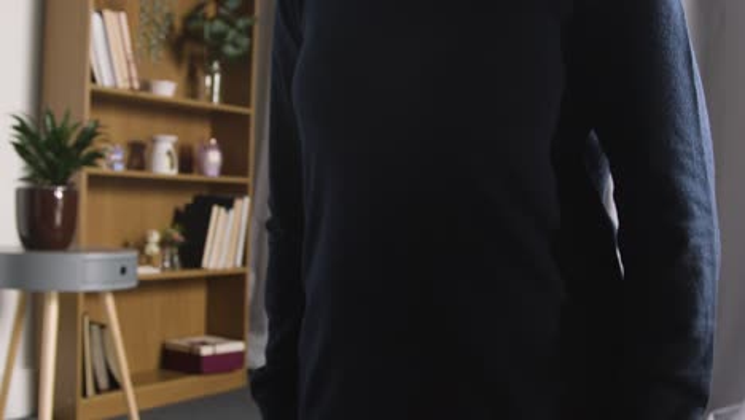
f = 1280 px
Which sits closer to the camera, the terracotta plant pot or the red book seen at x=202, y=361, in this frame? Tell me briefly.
Should be the terracotta plant pot.

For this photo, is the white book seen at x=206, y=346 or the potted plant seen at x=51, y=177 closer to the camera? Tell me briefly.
The potted plant is nearer.

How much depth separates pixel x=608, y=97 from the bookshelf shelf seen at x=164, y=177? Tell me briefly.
Estimated 2.2 meters.

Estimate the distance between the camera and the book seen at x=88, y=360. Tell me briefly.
The depth is 3.9 meters.

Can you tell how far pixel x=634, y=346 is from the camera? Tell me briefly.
Looks like 1.9 meters.

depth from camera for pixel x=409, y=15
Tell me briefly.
It's roughly 1.9 meters from the lens.

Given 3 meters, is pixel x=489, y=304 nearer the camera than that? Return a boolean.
True

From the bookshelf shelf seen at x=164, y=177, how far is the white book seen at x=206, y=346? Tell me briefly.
0.6 meters

